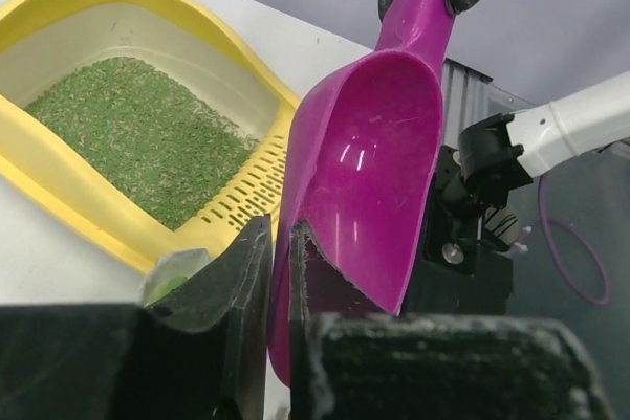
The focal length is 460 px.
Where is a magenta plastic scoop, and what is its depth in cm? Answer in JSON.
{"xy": [368, 122], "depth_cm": 18.1}
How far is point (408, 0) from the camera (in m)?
0.18
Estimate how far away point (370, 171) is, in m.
0.19
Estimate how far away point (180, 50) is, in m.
0.59
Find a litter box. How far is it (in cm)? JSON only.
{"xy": [102, 14], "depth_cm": 54.6}
